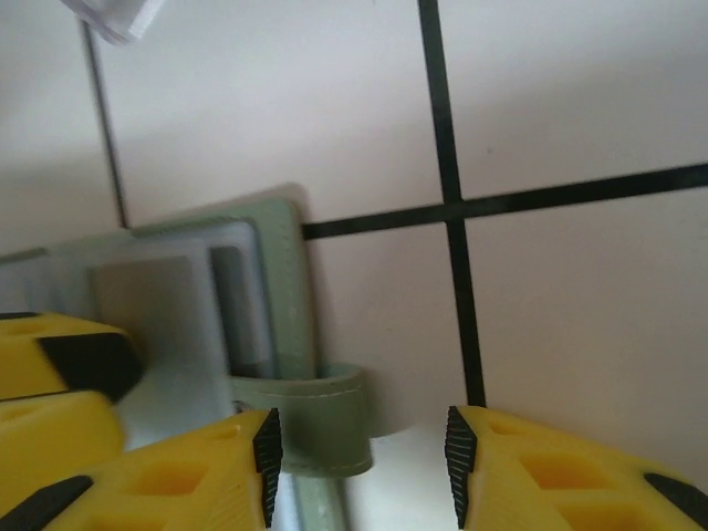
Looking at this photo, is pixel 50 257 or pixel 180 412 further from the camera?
pixel 50 257

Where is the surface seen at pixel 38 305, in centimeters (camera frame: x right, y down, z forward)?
(-11.2, 1.3, 15.4)

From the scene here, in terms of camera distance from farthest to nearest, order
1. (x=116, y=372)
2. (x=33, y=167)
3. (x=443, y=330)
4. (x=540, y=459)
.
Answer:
1. (x=33, y=167)
2. (x=116, y=372)
3. (x=443, y=330)
4. (x=540, y=459)

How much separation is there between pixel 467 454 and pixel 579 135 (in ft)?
0.200

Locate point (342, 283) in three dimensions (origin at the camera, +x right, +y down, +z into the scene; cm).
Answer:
(-0.3, 0.3, 10.2)

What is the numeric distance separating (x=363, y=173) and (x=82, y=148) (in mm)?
97

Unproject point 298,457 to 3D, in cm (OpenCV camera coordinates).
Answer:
(-1.3, 4.5, 10.4)

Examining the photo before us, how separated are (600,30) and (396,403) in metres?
0.083

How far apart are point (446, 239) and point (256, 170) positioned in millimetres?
50

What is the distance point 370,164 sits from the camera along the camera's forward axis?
9.5 cm

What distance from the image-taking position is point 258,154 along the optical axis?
0.351ft

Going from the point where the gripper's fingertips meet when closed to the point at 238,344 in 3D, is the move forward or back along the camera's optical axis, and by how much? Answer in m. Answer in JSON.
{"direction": "forward", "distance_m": 0.020}

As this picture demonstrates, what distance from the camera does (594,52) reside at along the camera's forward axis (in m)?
0.074

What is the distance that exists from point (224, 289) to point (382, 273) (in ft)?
0.141

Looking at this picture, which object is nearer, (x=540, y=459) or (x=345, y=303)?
(x=540, y=459)

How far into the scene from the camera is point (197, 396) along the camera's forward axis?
0.123 metres

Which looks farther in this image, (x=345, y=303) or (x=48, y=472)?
(x=345, y=303)

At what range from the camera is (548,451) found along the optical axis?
2.77 inches

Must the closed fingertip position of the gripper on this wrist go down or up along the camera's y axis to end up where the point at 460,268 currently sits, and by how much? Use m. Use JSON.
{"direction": "up", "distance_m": 0.035}

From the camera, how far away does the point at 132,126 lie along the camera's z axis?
124mm

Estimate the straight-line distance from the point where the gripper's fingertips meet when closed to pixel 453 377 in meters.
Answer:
0.022

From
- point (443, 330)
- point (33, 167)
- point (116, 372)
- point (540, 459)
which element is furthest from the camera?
point (33, 167)

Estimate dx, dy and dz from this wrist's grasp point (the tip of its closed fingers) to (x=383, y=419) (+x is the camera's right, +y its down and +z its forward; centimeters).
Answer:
(0.5, 0.1, 1.0)

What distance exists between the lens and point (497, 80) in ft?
0.267

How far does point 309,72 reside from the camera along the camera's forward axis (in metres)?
0.098

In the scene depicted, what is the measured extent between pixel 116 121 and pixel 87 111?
0.52 inches

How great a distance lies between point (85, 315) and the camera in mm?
141
